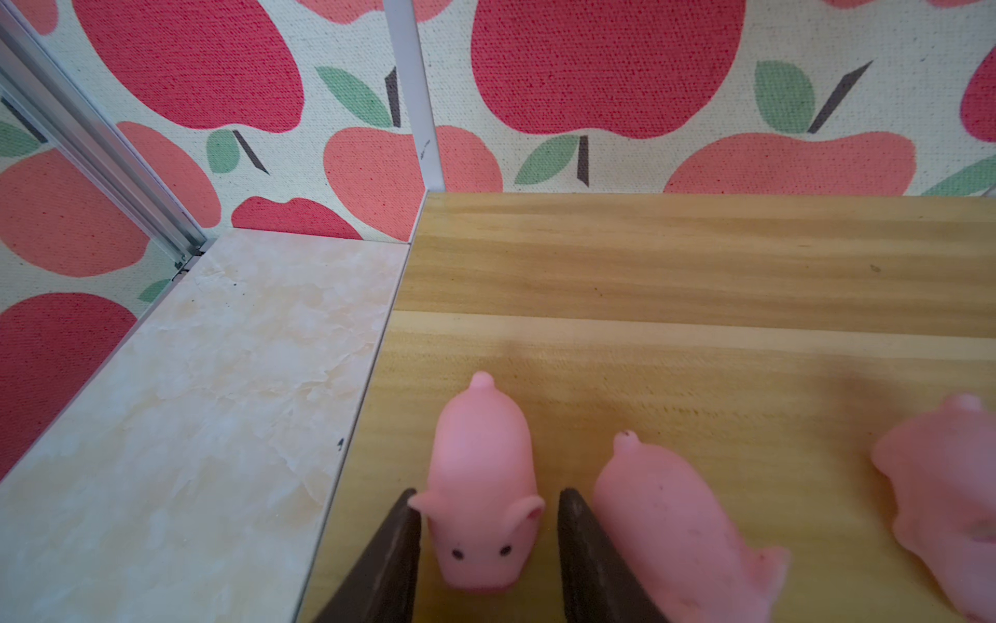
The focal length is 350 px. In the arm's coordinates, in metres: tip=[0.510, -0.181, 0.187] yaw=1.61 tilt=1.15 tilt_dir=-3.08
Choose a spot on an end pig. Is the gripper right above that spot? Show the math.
End pig: pixel (479, 485)
Where the gripper would land: (491, 502)
Offset right in the picture ≈ -0.002 m
Offset up in the picture ≈ 0.001 m
Picture right, in the arm's axes = (cos(yaw), sin(yaw)) = (cos(1.61), sin(1.61)) = (-0.039, 0.999)
Picture up, in the arm's axes = (-sin(yaw), cos(yaw)) = (-0.999, -0.039)
Move = offset right * picture right + offset up * picture up = -0.002 * (-0.039, 0.999) + 0.001 * (-0.999, -0.039) = (-0.001, -0.002) m
New position = tip + move = (0.510, -0.181) + (-0.001, -0.002) = (0.509, -0.183) m
Length of the move = sqrt((-0.001)^2 + (-0.002)^2) = 0.002 m
Lined up (within 0.02 m)? 0.002 < 0.02, so yes
